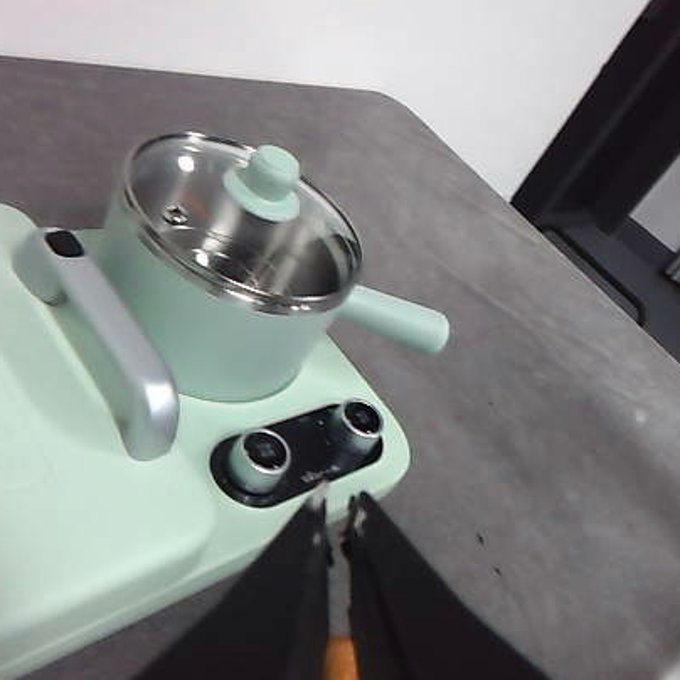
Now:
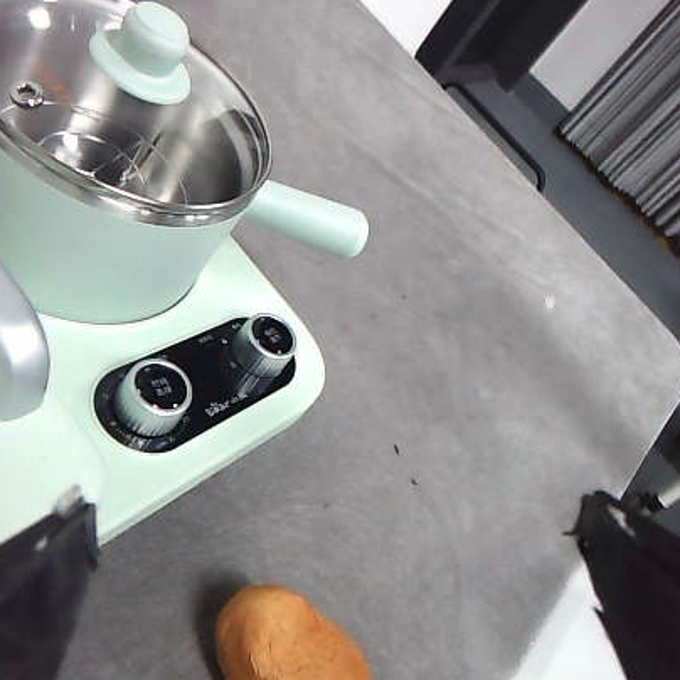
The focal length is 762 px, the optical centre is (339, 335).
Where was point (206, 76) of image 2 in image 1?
[313, 204]
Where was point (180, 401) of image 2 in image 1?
[281, 463]
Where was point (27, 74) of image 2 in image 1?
[176, 202]
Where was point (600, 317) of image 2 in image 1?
out of view
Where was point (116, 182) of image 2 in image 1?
[239, 281]
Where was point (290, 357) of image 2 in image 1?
[378, 437]
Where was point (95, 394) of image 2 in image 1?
[211, 456]
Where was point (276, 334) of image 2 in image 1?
[366, 416]
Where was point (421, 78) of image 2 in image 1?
[510, 214]
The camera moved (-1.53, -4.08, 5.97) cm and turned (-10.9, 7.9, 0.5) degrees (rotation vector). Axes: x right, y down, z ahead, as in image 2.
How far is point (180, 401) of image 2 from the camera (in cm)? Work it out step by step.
In image 1: (281, 463)
Lens distortion: small
Corrected for the turn = (281, 463) rotated by (10.9, -7.9, -0.5) degrees = (175, 319)
Shift in y = 319 − 401 = -82 px
Pixels from centre = 319 − 335 = -16 px
Depth = (focal length × move down − pixels from centre × move ahead) ÷ shift = (762 × (-4.08) − (-16) × 5.97) ÷ (-82) = (-3108.96 − (-95.52)) ÷ (-82) = -3013.44 ÷ (-82) = 36.7 cm
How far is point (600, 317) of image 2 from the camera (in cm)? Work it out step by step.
In image 1: out of view, so can't triangulate
Depth by eye ≈ 84.4 cm
